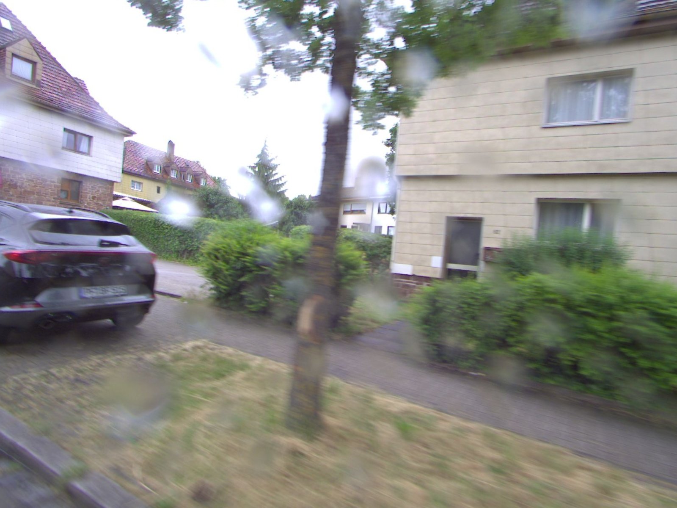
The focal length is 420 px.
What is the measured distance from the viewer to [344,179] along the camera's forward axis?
2854 millimetres

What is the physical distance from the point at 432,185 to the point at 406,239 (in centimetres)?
152

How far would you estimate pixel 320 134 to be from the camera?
9.21 ft

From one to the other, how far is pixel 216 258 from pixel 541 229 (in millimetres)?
7501

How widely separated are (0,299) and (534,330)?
5.60 metres

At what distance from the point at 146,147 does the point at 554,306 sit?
206 feet

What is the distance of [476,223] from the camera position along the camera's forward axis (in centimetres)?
1059

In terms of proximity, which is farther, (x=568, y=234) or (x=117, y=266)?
(x=568, y=234)

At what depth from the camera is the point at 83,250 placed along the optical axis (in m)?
4.48

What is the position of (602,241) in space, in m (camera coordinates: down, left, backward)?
(-0.22, -4.75, -7.48)

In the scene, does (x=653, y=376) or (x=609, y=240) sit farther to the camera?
(x=609, y=240)

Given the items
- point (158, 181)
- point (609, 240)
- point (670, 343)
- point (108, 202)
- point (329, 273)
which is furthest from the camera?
point (158, 181)

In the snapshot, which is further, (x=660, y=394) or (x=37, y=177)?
(x=37, y=177)

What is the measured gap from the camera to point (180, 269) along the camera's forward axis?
16425 mm

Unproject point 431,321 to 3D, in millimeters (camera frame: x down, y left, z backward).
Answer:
(906, -1285, -5736)

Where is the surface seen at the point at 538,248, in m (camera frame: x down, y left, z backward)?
(-0.10, -3.97, -8.28)

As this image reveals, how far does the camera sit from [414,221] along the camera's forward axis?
36.6 feet

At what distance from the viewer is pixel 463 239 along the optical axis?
35.1ft

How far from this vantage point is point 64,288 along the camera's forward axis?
4.38 metres

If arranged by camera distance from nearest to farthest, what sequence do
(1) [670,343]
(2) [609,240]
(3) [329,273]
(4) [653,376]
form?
(3) [329,273]
(1) [670,343]
(4) [653,376]
(2) [609,240]

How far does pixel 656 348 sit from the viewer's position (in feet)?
14.3

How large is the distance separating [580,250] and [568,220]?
2401mm

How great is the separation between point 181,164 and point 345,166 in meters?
66.3
